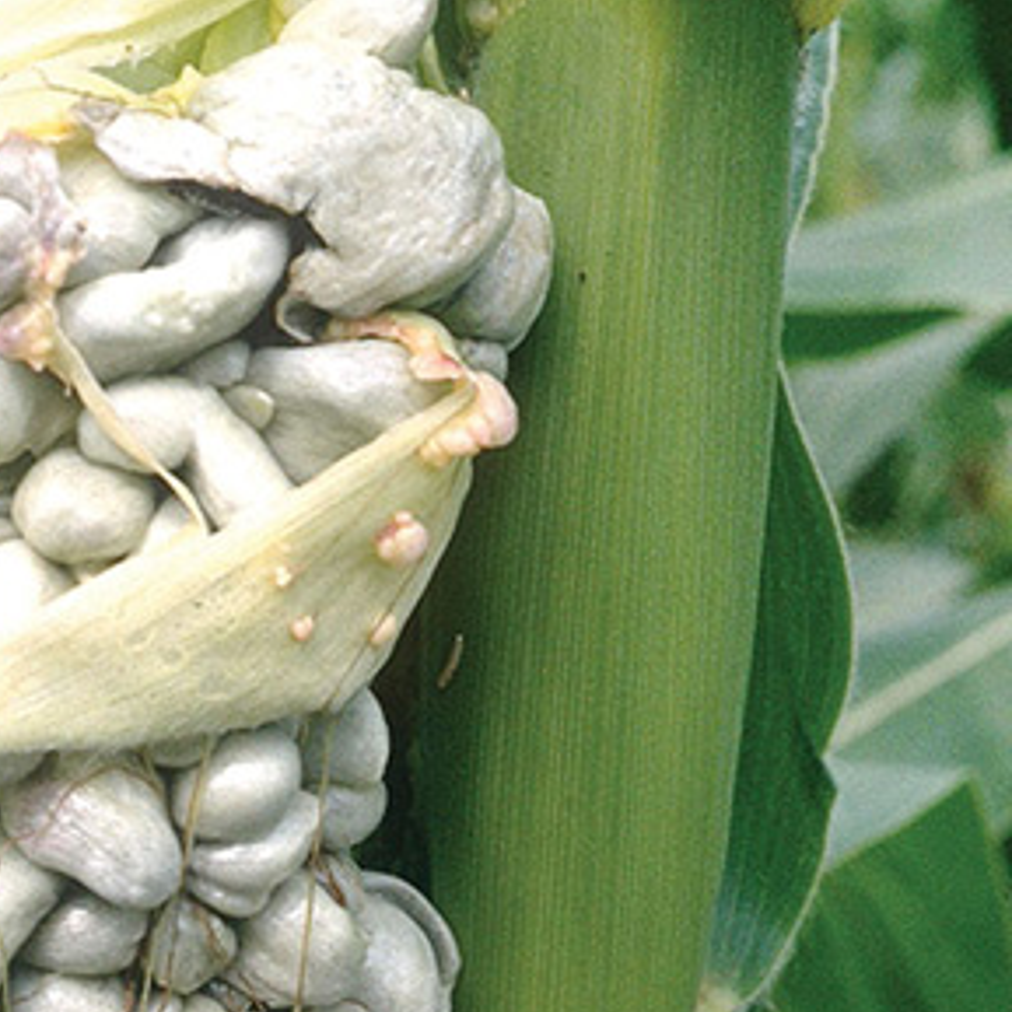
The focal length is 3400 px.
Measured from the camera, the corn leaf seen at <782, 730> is 47.3 centimeters away.
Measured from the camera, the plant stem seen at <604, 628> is 38.6 centimeters away.
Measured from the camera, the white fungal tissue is 35.6 centimeters away.
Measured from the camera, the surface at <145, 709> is 34.4 centimeters away.
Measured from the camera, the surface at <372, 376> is 35.4 centimeters away.
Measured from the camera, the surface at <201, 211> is 35.4 centimeters away.
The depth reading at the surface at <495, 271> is 36.5 centimeters.
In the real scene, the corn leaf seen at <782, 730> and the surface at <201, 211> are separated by 15.0 centimeters, point to point.
